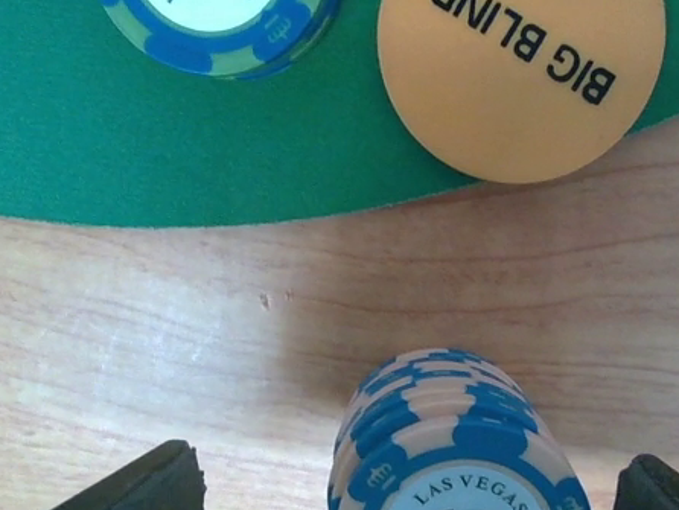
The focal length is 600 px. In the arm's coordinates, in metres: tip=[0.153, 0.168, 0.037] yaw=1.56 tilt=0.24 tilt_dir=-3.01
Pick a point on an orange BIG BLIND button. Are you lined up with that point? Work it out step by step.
Orange BIG BLIND button: pixel (521, 23)
Where the gripper would land: (415, 484)
Error right in the picture ≈ 0.017 m
Error up in the picture ≈ 0.073 m
Picture right, in the arm's axes = (cos(yaw), sin(yaw)) = (cos(1.56), sin(1.56)) = (0.011, 1.000)
Picture up, in the arm's axes = (-sin(yaw), cos(yaw)) = (-1.000, 0.011)
Move = error right × picture right + error up × picture up = 0.017 × (0.011, 1.000) + 0.073 × (-1.000, 0.011) = (-0.073, 0.018) m
Target = tip + move = (0.153, 0.168) + (-0.073, 0.018) = (0.080, 0.186) m
Distance to move = √((-0.073)² + 0.018²) = 0.075 m
Lined up (within 0.02 m)? 0.075 ≥ 0.02, so no
